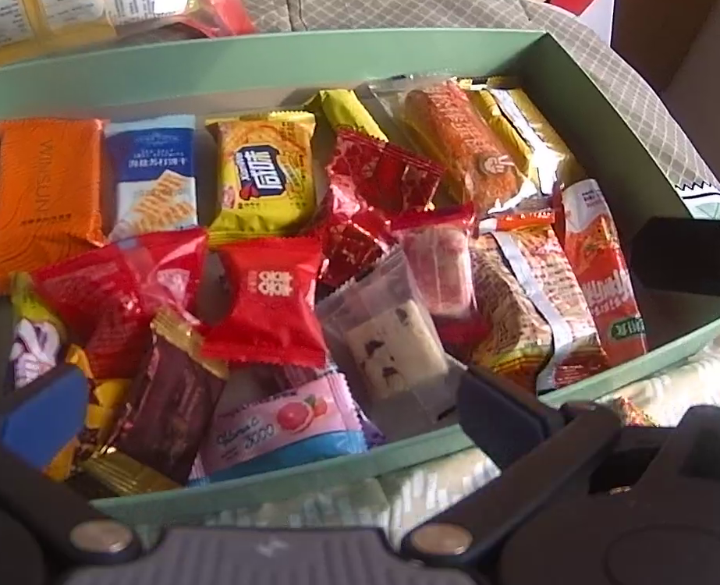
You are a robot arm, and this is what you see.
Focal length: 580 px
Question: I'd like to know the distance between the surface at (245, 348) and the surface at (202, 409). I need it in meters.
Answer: 0.031 m

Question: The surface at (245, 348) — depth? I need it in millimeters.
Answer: 230 mm

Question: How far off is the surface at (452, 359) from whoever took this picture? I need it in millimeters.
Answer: 248 mm

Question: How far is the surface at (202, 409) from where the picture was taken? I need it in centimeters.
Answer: 22.7 cm

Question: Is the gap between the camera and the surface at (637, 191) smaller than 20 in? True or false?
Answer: true

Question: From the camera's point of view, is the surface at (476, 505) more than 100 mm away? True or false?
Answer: false

